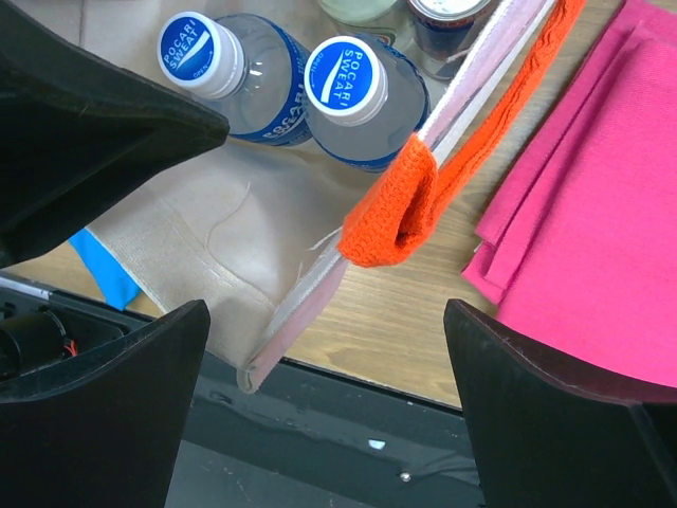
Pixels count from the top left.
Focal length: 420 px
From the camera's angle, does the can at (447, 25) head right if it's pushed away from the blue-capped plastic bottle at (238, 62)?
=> yes
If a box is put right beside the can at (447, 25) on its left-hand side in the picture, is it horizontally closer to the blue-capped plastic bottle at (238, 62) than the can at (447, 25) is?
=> yes
